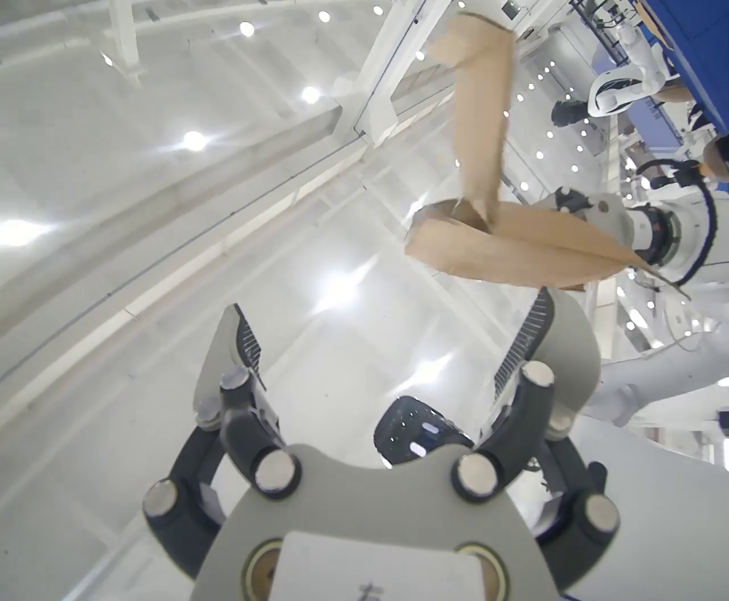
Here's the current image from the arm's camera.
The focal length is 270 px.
the point at x=376, y=282 depth (from camera) (centimeters): 459
d(the point at x=176, y=432, the point at x=118, y=112) (centimeters): 430
farther from lens, the point at x=397, y=214 or the point at x=176, y=432: point at x=397, y=214
the point at x=242, y=272 or the point at x=178, y=507 nearer camera: point at x=178, y=507
depth at the point at x=516, y=410 (centimeters): 7
the point at x=118, y=112 z distance from camera (centimeters): 303
